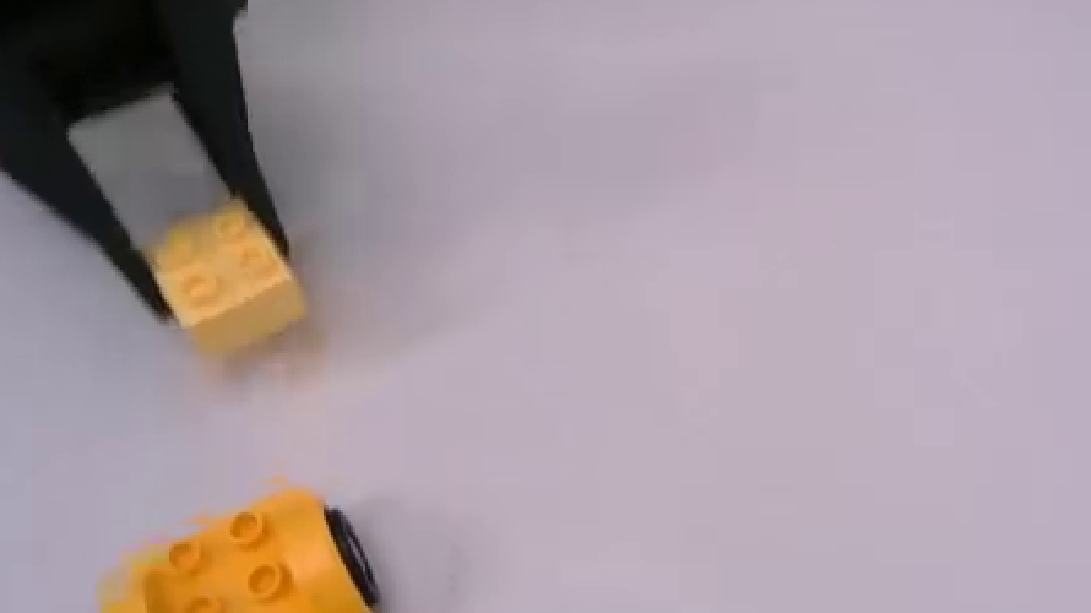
Not the length, the width: how wide is the paler yellow block at pixel 229,285?
3.1 cm
